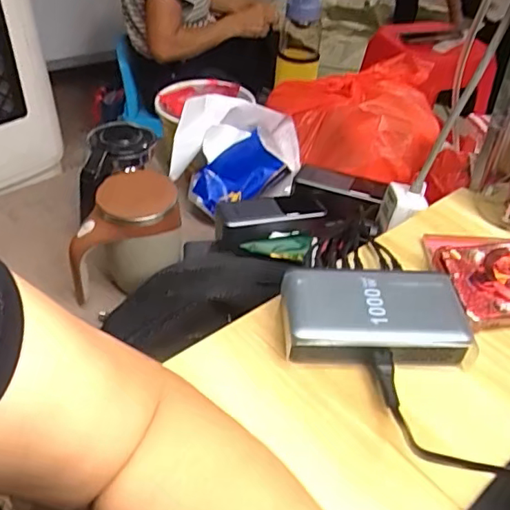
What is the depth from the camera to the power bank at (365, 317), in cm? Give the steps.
Edge pixels: (283, 314), (468, 319)
Actual size parallel to the image plane ≈ 13.8 cm
Apparent size = sqrt((468 - 283)^2 + (319 - 314)^2) = 185 px
Focal length ≈ 540 px
Depth = focal length * actual size / apparent size = 540 * 13.8 / 185 = 40.3 cm
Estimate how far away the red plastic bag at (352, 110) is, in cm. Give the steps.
Edge pixels: (267, 106), (430, 106)
Actual size parallel to the image plane ≈ 22.7 cm
Apparent size = 430 - 267 = 163 px
Depth = focal length * actual size / apparent size = 540 * 22.7 / 163 = 75.2 cm
